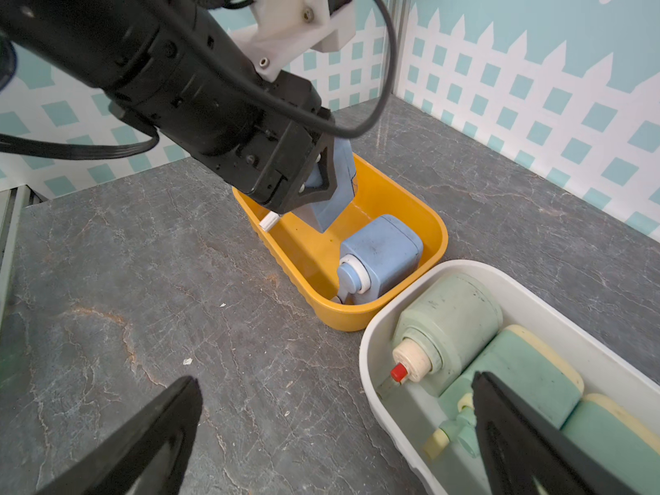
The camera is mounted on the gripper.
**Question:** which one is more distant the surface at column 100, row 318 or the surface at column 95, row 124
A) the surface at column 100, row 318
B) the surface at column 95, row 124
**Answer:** B

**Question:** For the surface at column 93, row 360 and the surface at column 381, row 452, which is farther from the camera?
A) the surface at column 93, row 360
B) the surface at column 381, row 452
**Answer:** A

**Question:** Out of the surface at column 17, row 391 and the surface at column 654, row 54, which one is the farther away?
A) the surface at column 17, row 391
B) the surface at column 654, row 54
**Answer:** B

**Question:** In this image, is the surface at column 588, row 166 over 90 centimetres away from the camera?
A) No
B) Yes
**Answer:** A

